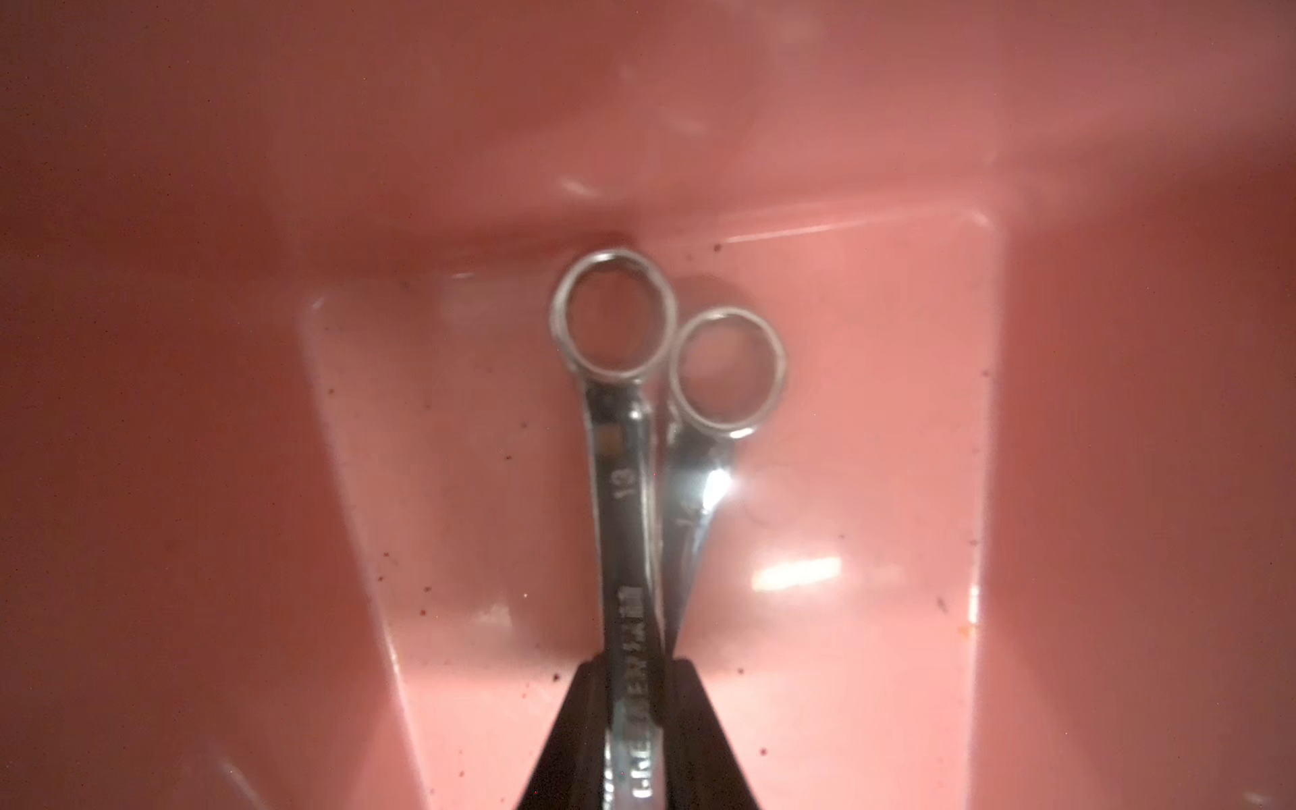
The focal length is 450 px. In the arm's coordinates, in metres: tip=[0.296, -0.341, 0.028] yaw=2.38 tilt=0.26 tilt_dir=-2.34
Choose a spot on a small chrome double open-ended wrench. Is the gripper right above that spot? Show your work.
Small chrome double open-ended wrench: pixel (645, 544)
Going straight down, the gripper lands at: (641, 666)
Gap right in the picture ≈ 0.001 m
Gap up in the picture ≈ 0.025 m
Picture right, in the arm's axes = (cos(yaw), sin(yaw)) = (cos(2.38), sin(2.38)) = (-0.724, 0.690)
Picture up, in the arm's axes = (-sin(yaw), cos(yaw)) = (-0.690, -0.724)
Move = gap right × picture right + gap up × picture up = 0.001 × (-0.724, 0.690) + 0.025 × (-0.690, -0.724) = (-0.018, -0.017) m
New position = tip + move = (0.296, -0.341) + (-0.018, -0.017) = (0.278, -0.358) m
Distance to move = √((-0.018)² + (-0.017)²) = 0.025 m
Lined up (within 0.02 m)? 0.025 ≥ 0.02, so no
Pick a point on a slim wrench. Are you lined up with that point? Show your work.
Slim wrench: pixel (618, 409)
Going straight down, the gripper lands at: (641, 666)
Gap right in the picture ≈ -0.004 m
Gap up in the picture ≈ 0.051 m
Picture right, in the arm's axes = (cos(yaw), sin(yaw)) = (cos(2.38), sin(2.38)) = (-0.724, 0.690)
Picture up, in the arm's axes = (-sin(yaw), cos(yaw)) = (-0.690, -0.724)
Move = gap right × picture right + gap up × picture up = -0.004 × (-0.724, 0.690) + 0.051 × (-0.690, -0.724) = (-0.032, -0.040) m
New position = tip + move = (0.296, -0.341) + (-0.032, -0.040) = (0.264, -0.381) m
Distance to move = √((-0.032)² + (-0.040)²) = 0.051 m
Lined up (within 0.02 m)? 0.051 ≥ 0.02, so no
